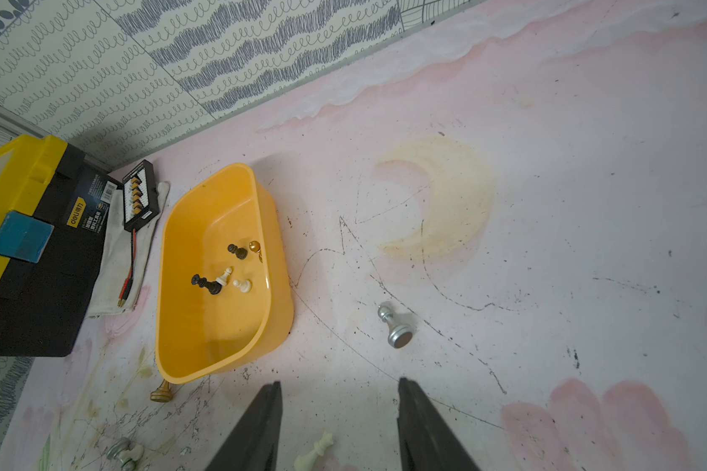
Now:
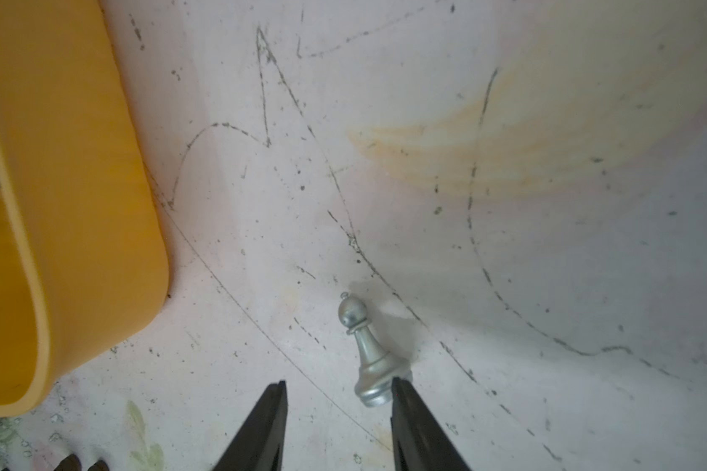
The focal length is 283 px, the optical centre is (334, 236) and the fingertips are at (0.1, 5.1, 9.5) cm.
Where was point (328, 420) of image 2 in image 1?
[377, 381]
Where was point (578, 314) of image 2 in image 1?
[472, 294]
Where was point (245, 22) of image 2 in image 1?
[335, 215]
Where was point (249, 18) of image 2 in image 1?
[336, 214]
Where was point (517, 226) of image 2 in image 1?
[441, 266]
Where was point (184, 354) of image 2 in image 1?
[294, 366]
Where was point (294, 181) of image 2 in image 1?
[355, 265]
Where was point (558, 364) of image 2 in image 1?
[472, 317]
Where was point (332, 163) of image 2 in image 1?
[370, 256]
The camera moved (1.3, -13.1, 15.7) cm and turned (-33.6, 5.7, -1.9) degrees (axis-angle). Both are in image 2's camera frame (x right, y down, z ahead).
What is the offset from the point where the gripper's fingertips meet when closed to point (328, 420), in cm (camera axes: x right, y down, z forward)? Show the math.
Match in image 1: (377, 381)
Lens distortion: small
With the camera's turn undone = (377, 381) rotated by (33.6, -5.7, 1.9) degrees = (343, 204)
Shift in y = 204 - 420 = -216 px
Pixels from centre = 204 - 236 = -32 px
Depth = (focal length · move down - pixels from centre · move ahead) / shift = (283 · (-13.1) - (-32) · 15.7) / (-216) = (-3707.3 - (-502.4)) / (-216) = -3204.9 / (-216) = 14.8 cm
Right of the camera ≈ -0.3 cm
Down from the camera ≈ 9.0 cm
Offset = (right, down, depth) - fingertips = (-0.3, 9.0, 14.8) - (0.1, 5.1, 9.5) = (-0.4, 3.9, 5.3) cm
Between the fingers? no
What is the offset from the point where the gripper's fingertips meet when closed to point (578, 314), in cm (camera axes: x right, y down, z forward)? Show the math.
Match in image 1: (472, 294)
Lens distortion: small
With the camera's turn undone = (472, 294) rotated by (33.6, -5.7, 1.9) degrees = (445, 127)
Shift in y = 127 - 314 = -187 px
Pixels from centre = 127 - 236 = -109 px
Depth = (focal length · move down - pixels from centre · move ahead) / shift = (283 · (-13.1) - (-109) · 15.7) / (-187) = (-3707.3 - (-1711.3)) / (-187) = -1996 / (-187) = 10.7 cm
Right of the camera ≈ 9.2 cm
Down from the camera ≈ 2.8 cm
Offset = (right, down, depth) - fingertips = (9.2, 2.8, 10.7) - (0.1, 5.1, 9.5) = (9.1, -2.3, 1.2) cm
Between the fingers? no
